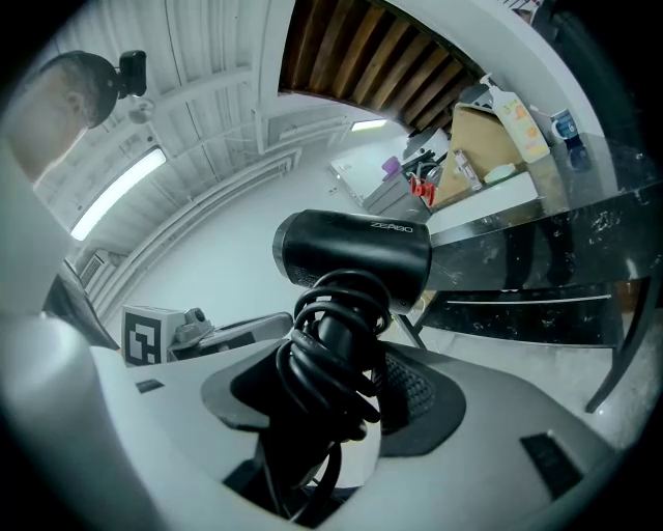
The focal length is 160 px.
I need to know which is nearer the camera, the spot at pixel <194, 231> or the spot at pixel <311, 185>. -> spot at pixel <194, 231>
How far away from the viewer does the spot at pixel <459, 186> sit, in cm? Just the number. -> 56
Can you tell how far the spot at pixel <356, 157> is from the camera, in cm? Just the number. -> 297
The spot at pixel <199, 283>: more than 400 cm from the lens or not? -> No
